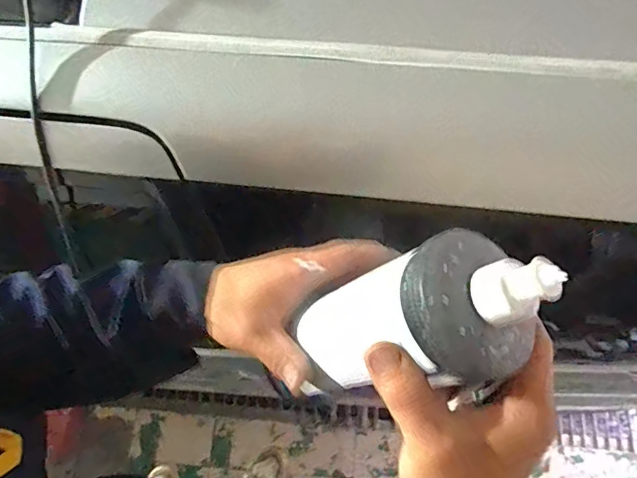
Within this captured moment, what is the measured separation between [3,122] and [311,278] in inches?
17.56

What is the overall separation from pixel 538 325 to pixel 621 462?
241.0 centimetres

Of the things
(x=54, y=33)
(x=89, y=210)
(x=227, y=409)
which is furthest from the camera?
(x=227, y=409)

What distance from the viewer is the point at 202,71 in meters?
0.55

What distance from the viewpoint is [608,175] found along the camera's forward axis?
0.69 m

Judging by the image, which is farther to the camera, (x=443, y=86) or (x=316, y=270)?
(x=443, y=86)

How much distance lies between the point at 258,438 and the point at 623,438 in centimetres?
165.6

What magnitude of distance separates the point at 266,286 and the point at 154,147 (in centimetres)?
29.0

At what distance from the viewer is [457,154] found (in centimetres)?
71.5

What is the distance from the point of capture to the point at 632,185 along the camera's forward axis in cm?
68.3

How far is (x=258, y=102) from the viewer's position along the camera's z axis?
1.976ft

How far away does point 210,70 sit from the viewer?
55.2 cm

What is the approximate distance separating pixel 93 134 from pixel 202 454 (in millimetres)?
1822

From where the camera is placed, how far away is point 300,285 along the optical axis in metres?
0.36

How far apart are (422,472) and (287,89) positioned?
479 millimetres

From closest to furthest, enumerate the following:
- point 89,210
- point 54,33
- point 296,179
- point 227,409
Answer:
point 54,33, point 89,210, point 296,179, point 227,409

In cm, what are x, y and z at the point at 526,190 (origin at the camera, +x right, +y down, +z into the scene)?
(32.1, -7.5, 73.3)

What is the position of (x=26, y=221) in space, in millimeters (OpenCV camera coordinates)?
(-407, -24, 639)

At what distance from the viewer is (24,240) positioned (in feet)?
2.14

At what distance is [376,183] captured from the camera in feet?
2.41

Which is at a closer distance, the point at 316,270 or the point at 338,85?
the point at 316,270

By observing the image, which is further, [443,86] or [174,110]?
[443,86]

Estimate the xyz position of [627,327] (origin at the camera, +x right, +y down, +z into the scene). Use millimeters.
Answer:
(844, 242, 1307)
